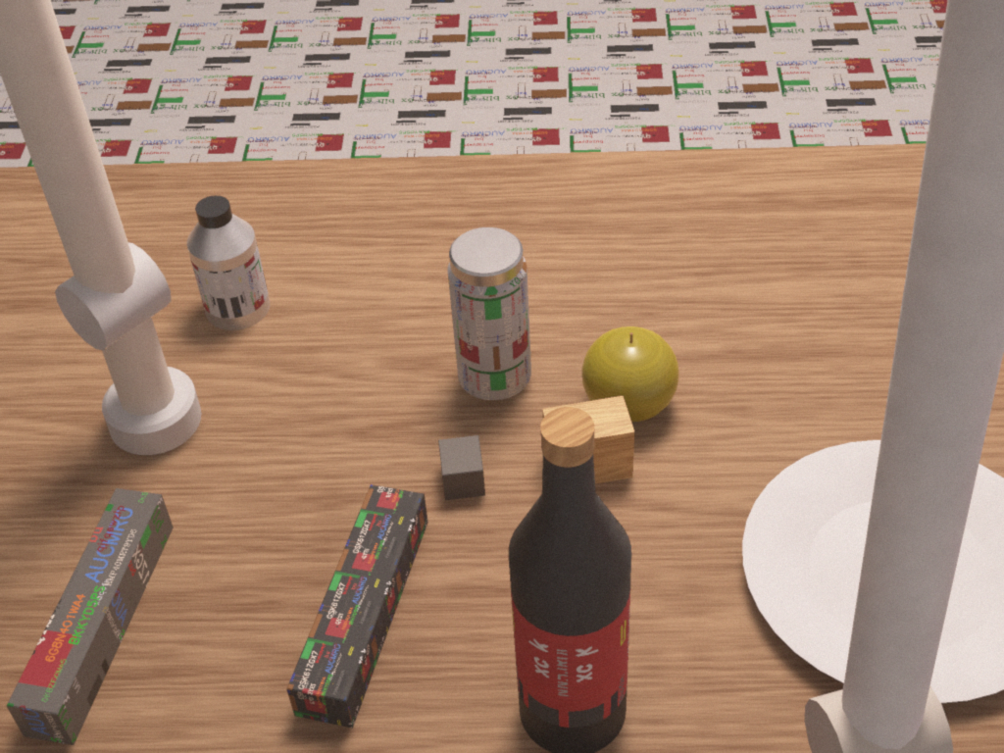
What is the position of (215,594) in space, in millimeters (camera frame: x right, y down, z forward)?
(-221, 168, 1075)

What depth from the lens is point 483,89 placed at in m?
2.862

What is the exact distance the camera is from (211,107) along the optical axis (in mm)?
2864

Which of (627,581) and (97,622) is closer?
(627,581)

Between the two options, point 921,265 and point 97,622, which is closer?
point 921,265

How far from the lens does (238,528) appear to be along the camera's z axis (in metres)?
1.118

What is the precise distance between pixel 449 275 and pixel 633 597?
0.967ft

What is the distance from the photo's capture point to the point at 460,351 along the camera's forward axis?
3.844ft

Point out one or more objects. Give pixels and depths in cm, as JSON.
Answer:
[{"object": "bottle", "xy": [227, 267], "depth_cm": 122.4}, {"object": "block", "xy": [462, 468], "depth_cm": 110.9}]

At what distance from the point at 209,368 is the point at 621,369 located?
1.236 ft

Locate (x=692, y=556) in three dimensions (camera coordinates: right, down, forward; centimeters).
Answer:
(14.7, 13.9, 107.9)

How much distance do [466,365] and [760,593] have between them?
31.4cm

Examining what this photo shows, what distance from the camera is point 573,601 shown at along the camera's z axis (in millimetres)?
832

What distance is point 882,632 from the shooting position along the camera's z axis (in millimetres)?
704

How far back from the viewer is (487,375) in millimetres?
1172

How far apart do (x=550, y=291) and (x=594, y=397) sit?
178mm

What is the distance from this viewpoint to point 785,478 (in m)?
1.106

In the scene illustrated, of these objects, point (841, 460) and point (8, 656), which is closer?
point (8, 656)
